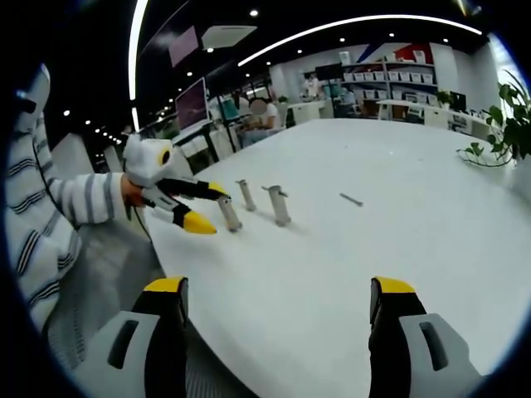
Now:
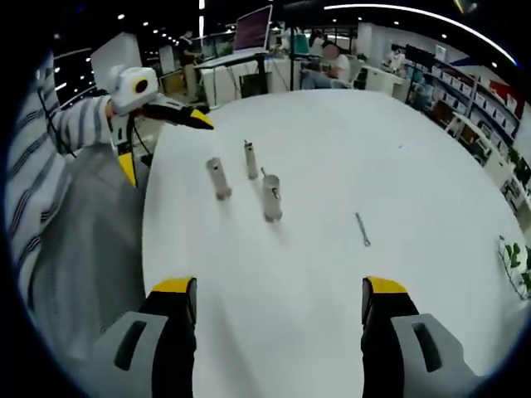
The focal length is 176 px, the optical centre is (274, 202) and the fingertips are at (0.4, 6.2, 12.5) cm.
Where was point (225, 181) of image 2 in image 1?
[235, 215]
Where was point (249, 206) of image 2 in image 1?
[260, 225]
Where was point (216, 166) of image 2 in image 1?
[226, 200]
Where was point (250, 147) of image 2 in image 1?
[244, 182]
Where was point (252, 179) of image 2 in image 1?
[252, 211]
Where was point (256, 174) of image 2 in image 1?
[254, 206]
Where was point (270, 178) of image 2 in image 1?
[273, 188]
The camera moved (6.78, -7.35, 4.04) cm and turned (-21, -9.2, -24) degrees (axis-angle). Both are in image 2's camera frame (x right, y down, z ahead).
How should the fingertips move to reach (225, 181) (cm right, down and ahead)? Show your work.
Match in image 1: (235, 215)
Lens distortion: small
Without the rotation = (235, 215) rotated by (21, 9.2, 24) degrees = (274, 139)
Shift in x = 274 − 225 = 49 px
Pixels from centre = 274 − 274 = 0 px
Depth = (focal length × move right − pixels from centre × move ahead) ÷ shift = (176 × 6.78 − 0 × 4.04) ÷ 49 = (1193.28 − 0) ÷ 49 = 1193.28 ÷ 49 = 24.4 cm
Right of the camera ≈ -7.0 cm
Down from the camera ≈ -3.1 cm
Offset = (right, down, depth) − fingertips = (-7.0, -3.1, 24.4) − (0.4, 6.2, 12.5) = (-7.4, -9.3, 11.9) cm
If I closed now, would that point be between the fingertips? no
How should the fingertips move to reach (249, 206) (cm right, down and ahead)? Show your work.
Match in image 1: (260, 225)
Lens distortion: small
Without the rotation = (260, 225) rotated by (21, 9.2, 24) degrees = (293, 159)
Shift in y = 159 − 206 = -47 px
Pixels from centre = 159 − 202 = -43 px
Depth = (focal length × move down − pixels from centre × move ahead) ÷ shift = (176 × (-7.35) − (-43) × 4.04) ÷ (-47) = (-1293.6 − (-173.72)) ÷ (-47) = -1119.88 ÷ (-47) = 23.8 cm
Right of the camera = (x − centre x) × depth ÷ focal length = (249 − 274) × 23.8 ÷ 176 = -3.4 cm
Down from the camera = (y − centre y) × depth ÷ focal length = (206 − 202) × 23.8 ÷ 176 = 0.5 cm
Offset = (right, down, depth) − fingertips = (-3.4, 0.5, 23.8) − (0.4, 6.2, 12.5) = (-3.8, -5.7, 11.3) cm
If I closed now, would that point be between the fingertips? no
